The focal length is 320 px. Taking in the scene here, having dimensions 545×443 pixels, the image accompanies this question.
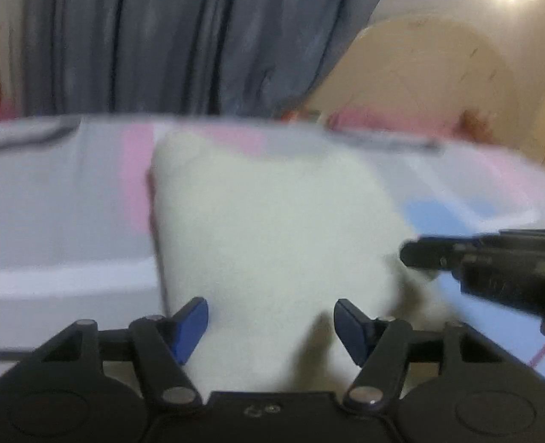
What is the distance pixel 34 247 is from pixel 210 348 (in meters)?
0.132

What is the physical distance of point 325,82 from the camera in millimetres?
1233

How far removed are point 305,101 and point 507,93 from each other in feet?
4.666

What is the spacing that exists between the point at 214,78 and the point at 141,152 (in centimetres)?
91.4

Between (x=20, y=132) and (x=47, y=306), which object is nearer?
(x=47, y=306)

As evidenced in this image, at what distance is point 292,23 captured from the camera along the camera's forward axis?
95.3 centimetres

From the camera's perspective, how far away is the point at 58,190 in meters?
0.202

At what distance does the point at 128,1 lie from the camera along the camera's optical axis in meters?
0.747

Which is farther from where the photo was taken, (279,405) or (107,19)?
(107,19)

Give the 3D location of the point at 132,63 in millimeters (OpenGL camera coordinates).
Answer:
(-470, 534, -902)

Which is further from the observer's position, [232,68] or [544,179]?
[232,68]

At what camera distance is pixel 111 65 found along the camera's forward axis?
870 millimetres

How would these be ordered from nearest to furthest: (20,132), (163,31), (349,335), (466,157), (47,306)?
(349,335), (47,306), (20,132), (466,157), (163,31)

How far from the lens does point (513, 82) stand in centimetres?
144.1

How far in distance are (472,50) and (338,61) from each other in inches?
32.78

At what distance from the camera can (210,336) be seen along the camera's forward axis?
0.491 feet

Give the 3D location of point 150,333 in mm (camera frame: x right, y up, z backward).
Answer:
(-37, -34, -88)

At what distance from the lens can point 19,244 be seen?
0.160 m

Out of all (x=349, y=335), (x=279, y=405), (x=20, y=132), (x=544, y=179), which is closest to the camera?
(x=279, y=405)

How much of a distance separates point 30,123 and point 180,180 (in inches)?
8.90

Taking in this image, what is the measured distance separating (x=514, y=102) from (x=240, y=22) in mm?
1849

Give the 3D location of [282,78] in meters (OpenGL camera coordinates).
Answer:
(0.037, 0.516, -1.071)

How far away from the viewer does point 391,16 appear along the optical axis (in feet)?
3.509
